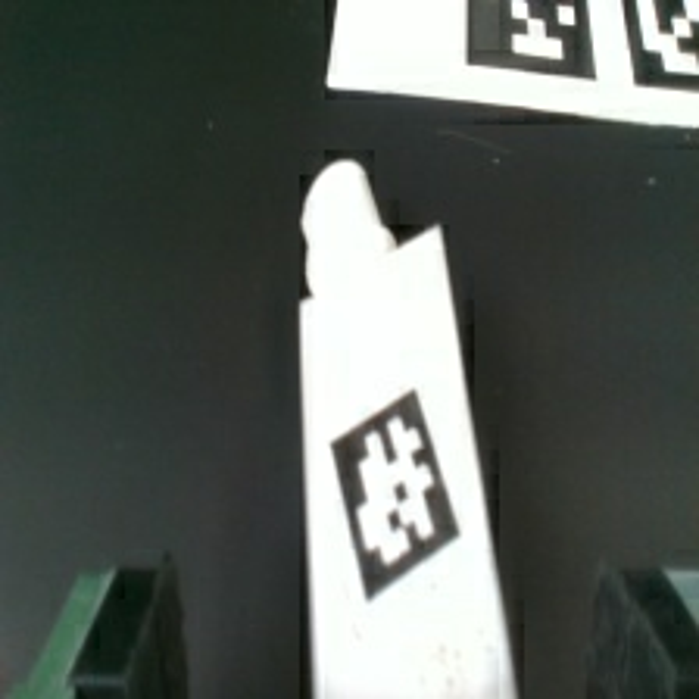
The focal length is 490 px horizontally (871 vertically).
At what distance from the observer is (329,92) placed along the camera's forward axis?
0.606 ft

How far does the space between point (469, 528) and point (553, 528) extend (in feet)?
0.155

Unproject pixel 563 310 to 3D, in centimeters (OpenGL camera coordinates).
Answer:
(6.4, 0.6, -15.1)

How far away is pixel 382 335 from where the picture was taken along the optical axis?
109 millimetres

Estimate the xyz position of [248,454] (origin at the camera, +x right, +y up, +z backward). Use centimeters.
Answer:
(-3.0, -1.7, -13.8)

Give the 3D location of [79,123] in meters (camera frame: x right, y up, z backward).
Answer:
(-0.102, 0.046, -0.183)

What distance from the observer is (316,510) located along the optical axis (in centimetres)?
9.6

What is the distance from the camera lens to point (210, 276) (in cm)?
15.9

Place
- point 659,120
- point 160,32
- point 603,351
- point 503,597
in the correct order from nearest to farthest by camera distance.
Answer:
point 503,597, point 603,351, point 659,120, point 160,32

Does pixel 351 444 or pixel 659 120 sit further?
pixel 659 120

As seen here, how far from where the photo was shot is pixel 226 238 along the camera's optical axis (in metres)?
0.164

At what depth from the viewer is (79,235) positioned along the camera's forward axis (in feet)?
0.543

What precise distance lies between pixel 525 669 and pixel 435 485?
0.044 m

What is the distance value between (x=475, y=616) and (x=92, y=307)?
0.423 ft

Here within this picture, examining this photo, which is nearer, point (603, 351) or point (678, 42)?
point (603, 351)

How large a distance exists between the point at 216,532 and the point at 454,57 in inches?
5.11

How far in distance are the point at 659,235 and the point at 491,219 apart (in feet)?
0.174

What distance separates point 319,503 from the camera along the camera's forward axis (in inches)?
3.81

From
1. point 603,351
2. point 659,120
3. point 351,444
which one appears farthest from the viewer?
point 659,120

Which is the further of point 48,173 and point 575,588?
point 48,173

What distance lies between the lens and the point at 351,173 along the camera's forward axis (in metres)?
0.136

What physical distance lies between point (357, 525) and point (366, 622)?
0.011 metres

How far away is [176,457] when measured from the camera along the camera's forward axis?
139 millimetres
